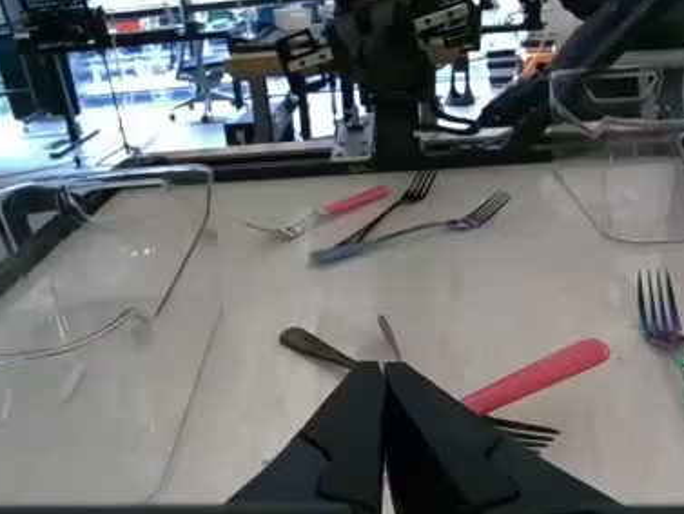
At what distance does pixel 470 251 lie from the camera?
589 mm

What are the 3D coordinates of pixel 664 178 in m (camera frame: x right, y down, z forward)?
(0.367, -0.088, 0.680)

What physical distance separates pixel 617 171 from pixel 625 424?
1.389ft

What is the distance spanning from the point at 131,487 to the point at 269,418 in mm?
86

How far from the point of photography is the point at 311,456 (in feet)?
0.222

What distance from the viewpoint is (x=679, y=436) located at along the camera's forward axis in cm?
34.8

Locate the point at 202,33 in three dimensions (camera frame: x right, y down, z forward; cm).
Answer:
(-70.3, -111.7, 297.0)

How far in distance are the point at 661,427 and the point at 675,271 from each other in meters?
0.250

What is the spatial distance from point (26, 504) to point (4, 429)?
0.207 feet

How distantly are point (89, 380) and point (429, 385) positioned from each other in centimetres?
32.1

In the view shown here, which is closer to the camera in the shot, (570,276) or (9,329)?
(9,329)

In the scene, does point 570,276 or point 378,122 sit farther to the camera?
point 378,122

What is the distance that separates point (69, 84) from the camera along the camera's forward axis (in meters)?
3.151

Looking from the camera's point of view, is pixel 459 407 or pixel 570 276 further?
pixel 570 276

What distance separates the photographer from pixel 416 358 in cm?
40.8

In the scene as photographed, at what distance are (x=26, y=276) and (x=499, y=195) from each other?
1.728 ft

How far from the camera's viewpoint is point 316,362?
0.395 meters

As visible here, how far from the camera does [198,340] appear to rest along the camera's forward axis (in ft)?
1.341

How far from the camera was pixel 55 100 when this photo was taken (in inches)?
128.34

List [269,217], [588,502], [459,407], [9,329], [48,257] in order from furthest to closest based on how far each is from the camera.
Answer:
[269,217] > [48,257] > [9,329] > [459,407] > [588,502]

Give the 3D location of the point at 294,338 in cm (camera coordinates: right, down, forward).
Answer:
(-3.4, 5.8, 41.4)

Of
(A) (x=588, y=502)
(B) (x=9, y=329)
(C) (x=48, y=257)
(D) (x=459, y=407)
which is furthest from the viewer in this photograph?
(C) (x=48, y=257)

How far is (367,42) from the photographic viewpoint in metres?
0.599
